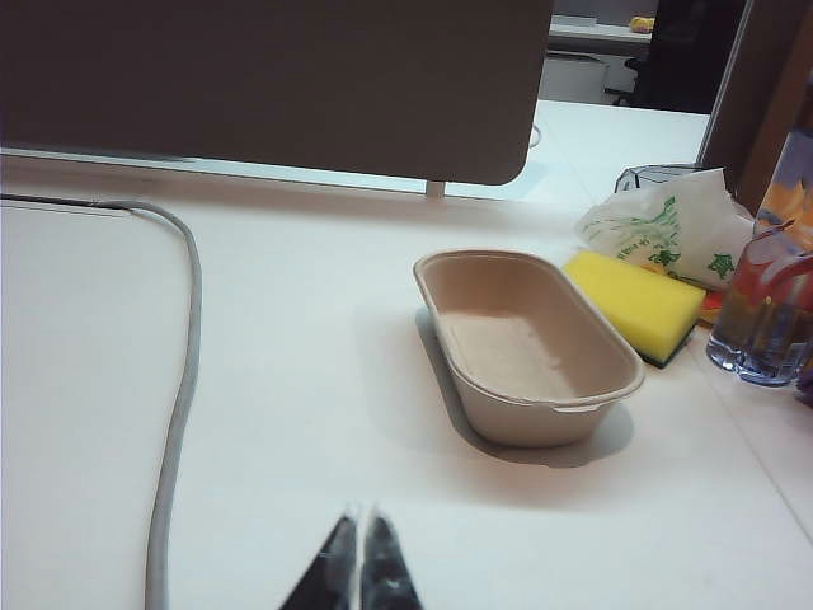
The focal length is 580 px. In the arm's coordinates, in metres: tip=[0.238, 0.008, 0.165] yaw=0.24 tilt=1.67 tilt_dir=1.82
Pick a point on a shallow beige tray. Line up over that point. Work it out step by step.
Shallow beige tray: at (540, 365)
Where the gripper would land: below the image
Gap right in the image ≈ 0.094 m
Gap up in the image ≈ 0.276 m
Image right, in the arm's axes = (cos(yaw), sin(yaw)) = (cos(0.24), sin(0.24)) = (0.971, 0.238)
Image up, in the arm's axes = (-sin(yaw), cos(yaw)) = (-0.238, 0.971)
Move = gap right · image right + gap up · image up = 0.094 · (0.971, 0.238) + 0.276 · (-0.238, 0.971) = (0.026, 0.290) m
Goal = tip + move = (0.238, 0.008) + (0.026, 0.290) = (0.264, 0.298) m
Distance to move = √(0.026² + 0.290²) = 0.291 m
Lined up before moving (within 0.02 m)? 0.291 ≥ 0.02, so no
